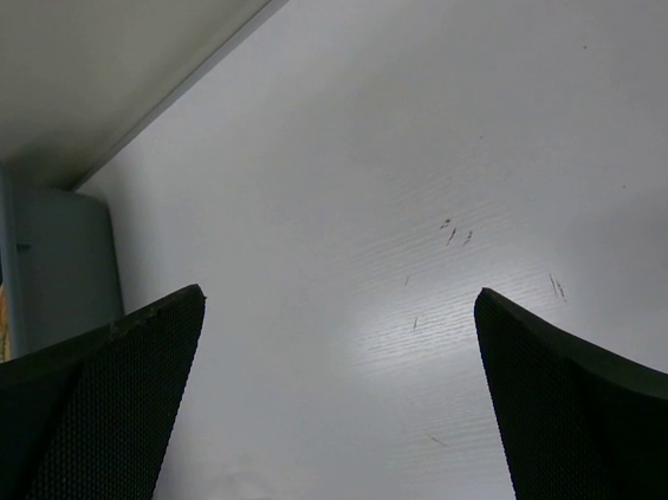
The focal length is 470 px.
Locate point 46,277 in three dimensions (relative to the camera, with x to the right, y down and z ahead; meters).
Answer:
(-0.346, 0.033, 0.572)

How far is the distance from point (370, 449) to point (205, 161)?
1.210ft

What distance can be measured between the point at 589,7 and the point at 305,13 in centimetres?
27.0

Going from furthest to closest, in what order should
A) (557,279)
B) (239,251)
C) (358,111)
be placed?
(239,251) > (358,111) > (557,279)

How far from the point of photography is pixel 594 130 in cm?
30.9

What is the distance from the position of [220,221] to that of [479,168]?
1.008 feet

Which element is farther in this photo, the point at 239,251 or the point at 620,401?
the point at 239,251

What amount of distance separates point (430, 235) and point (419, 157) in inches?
2.65

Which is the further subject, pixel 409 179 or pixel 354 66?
pixel 354 66

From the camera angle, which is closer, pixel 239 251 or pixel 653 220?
pixel 653 220

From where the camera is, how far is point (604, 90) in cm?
30.5

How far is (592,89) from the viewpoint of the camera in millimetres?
310

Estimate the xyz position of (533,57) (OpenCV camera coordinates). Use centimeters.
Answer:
(14.9, -14.4, 33.4)

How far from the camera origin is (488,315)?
0.130 m

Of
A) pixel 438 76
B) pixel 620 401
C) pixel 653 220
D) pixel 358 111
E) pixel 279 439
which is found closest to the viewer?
pixel 620 401

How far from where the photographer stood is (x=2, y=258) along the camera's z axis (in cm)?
54.2

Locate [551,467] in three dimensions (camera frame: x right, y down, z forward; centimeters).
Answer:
(4.2, 4.2, 8.9)

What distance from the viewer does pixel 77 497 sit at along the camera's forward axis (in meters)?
0.088

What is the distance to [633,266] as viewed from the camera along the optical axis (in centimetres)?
29.6

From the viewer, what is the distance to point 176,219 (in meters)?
0.590

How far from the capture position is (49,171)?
0.737 meters

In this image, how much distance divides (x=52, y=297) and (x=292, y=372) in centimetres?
31.9

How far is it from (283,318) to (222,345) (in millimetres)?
100
